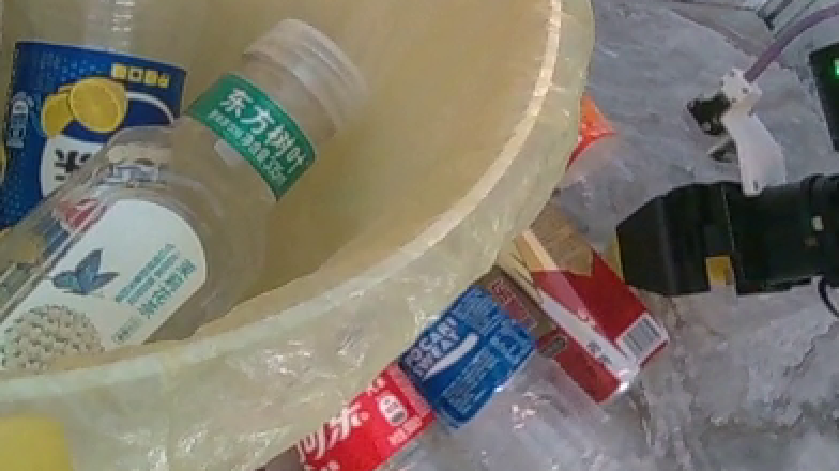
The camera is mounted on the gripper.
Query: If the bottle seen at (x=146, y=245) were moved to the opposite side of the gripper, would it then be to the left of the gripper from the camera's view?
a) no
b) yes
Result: a
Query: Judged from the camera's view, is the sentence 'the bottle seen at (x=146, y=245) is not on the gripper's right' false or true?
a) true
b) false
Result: a
